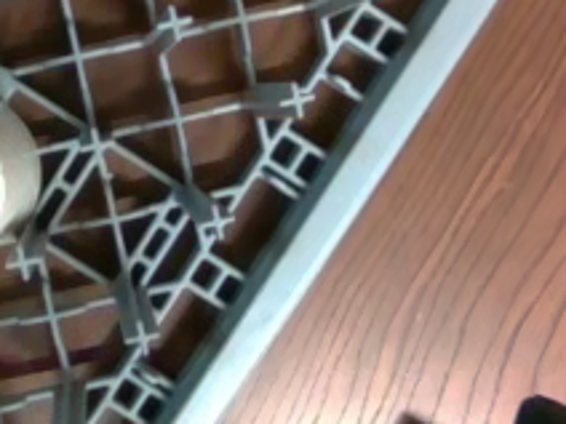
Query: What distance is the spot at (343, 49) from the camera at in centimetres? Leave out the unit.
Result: 41.7
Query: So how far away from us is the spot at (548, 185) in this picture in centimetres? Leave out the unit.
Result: 46.0
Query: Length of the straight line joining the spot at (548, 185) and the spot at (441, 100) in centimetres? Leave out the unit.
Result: 6.7
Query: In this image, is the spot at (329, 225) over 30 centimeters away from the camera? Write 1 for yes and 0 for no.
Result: 1
